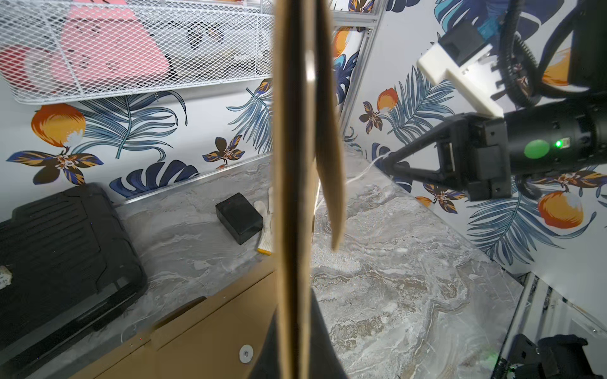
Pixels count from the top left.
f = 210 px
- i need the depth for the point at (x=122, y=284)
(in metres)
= 0.341
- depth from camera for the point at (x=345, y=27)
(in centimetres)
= 65.9
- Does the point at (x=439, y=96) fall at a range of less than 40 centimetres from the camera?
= no
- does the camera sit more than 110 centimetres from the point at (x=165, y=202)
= no
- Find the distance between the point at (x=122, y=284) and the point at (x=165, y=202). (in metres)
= 0.238
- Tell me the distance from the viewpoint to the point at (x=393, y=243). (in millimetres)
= 578
